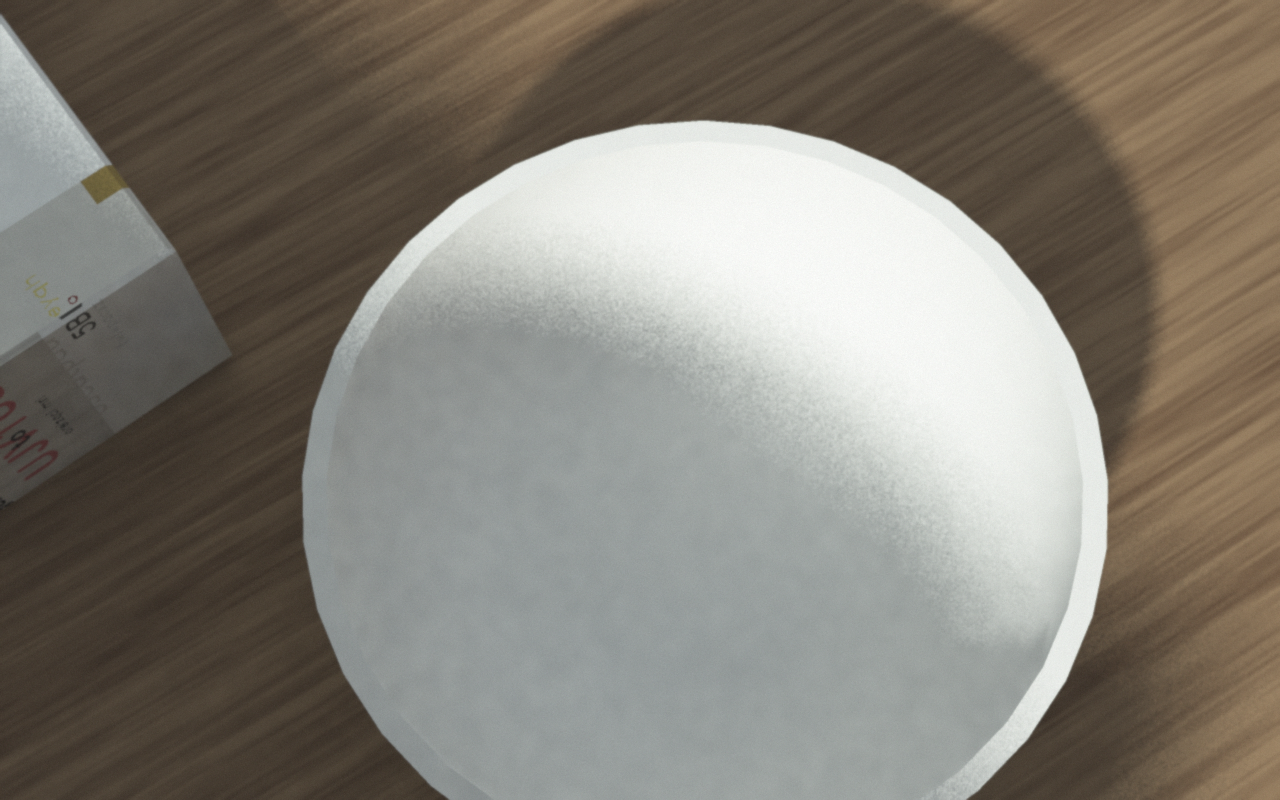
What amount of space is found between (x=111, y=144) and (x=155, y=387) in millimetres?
43

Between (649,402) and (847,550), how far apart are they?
0.034 metres

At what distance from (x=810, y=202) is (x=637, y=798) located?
0.082 m

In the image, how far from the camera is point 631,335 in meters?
0.283

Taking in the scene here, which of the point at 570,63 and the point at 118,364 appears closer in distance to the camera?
the point at 118,364

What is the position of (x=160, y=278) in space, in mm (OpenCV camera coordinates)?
(-61, -16, 259)

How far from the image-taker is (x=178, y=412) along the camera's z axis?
288 millimetres

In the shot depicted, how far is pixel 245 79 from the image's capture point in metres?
0.306

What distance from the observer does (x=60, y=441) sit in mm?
277

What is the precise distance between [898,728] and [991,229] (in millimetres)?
79

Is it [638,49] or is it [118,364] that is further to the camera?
[638,49]

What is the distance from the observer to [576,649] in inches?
10.67

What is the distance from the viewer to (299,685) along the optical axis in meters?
0.274

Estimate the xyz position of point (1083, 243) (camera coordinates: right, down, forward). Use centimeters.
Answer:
(6.5, -2.3, 29.5)

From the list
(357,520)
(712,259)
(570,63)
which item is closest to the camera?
(357,520)

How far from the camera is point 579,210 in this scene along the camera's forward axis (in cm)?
27.2

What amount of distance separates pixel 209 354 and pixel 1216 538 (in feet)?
0.467

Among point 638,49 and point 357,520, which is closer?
point 357,520

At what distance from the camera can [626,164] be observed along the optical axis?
26.7 cm

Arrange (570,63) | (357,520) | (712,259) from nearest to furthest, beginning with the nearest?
(357,520)
(712,259)
(570,63)

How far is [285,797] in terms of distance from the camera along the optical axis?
0.269 m

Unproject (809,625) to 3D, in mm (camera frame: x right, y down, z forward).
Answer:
(23, 30, 272)

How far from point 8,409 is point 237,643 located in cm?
4.4
